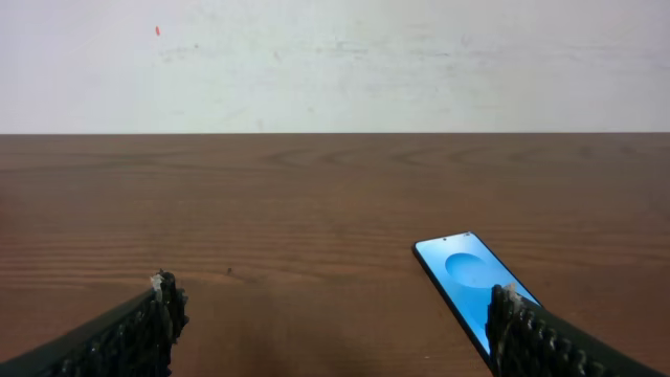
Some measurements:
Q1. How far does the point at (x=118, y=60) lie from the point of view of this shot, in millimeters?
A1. 529

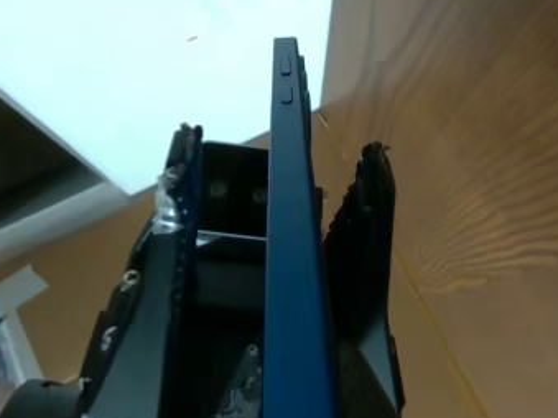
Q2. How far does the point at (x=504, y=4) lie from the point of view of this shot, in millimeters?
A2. 317

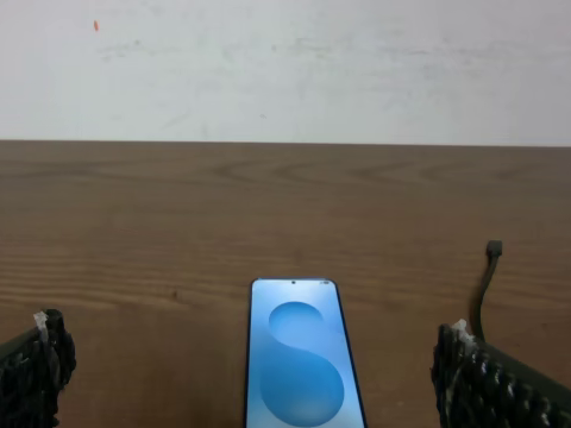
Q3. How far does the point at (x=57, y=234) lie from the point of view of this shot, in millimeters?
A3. 383

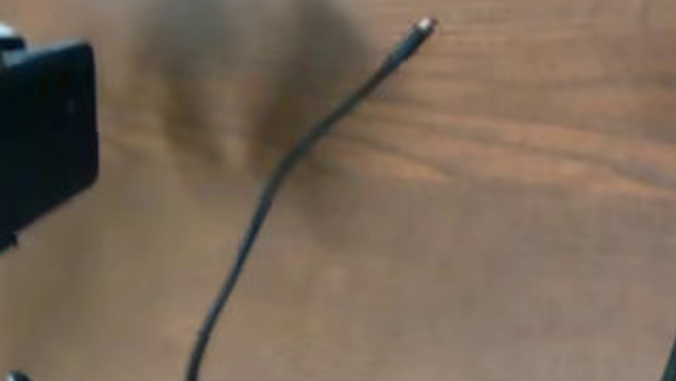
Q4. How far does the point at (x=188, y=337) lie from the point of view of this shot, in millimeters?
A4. 396

